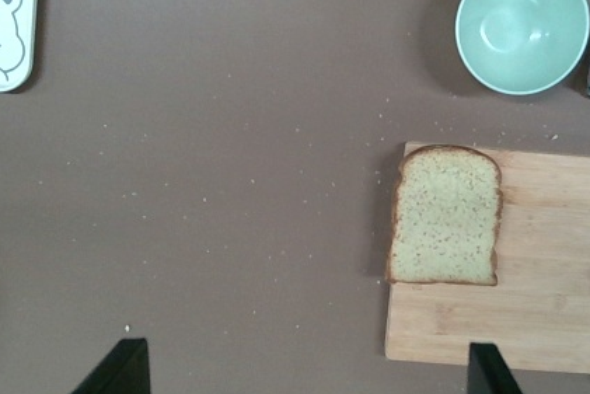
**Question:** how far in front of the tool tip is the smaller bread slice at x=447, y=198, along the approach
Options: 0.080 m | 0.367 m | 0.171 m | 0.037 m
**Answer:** 0.367 m

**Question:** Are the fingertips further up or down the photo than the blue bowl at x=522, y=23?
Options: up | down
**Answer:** down

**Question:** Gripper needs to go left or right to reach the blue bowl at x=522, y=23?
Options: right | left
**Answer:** right

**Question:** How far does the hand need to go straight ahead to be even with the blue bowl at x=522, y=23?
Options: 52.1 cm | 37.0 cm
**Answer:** 37.0 cm

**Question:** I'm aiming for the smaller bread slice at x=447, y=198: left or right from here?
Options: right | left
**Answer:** right

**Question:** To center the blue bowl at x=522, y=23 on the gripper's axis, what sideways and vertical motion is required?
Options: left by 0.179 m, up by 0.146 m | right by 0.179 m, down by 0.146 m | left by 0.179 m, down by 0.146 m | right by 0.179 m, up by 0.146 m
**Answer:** right by 0.179 m, up by 0.146 m

